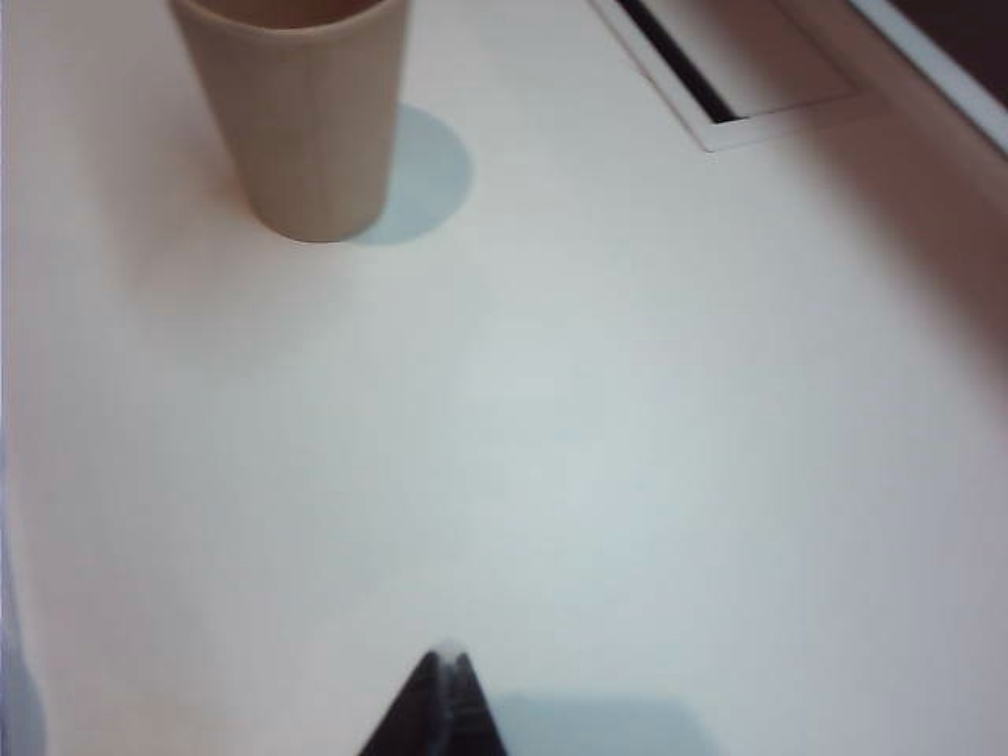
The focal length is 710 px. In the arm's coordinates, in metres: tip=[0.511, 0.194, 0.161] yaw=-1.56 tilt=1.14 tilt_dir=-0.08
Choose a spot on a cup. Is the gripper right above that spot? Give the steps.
Cup: at (300, 74)
Spot straight below the gripper: (392, 746)
Gap right in the picture ≈ -0.050 m
Gap up in the picture ≈ 0.165 m
Picture right, in the arm's axes = (cos(yaw), sin(yaw)) = (cos(-1.56), sin(-1.56)) = (0.011, -1.000)
Picture up, in the arm's axes = (-sin(yaw), cos(yaw)) = (1.000, 0.011)
Move = gap right × picture right + gap up × picture up = -0.050 × (0.011, -1.000) + 0.165 × (1.000, 0.011) = (0.164, 0.052) m
Goal = tip + move = (0.511, 0.194) + (0.164, 0.052) = (0.675, 0.246) m
Distance to move = √(0.164² + 0.052²) = 0.172 m
Lined up (within 0.02 m)? 0.172 ≥ 0.02, so no
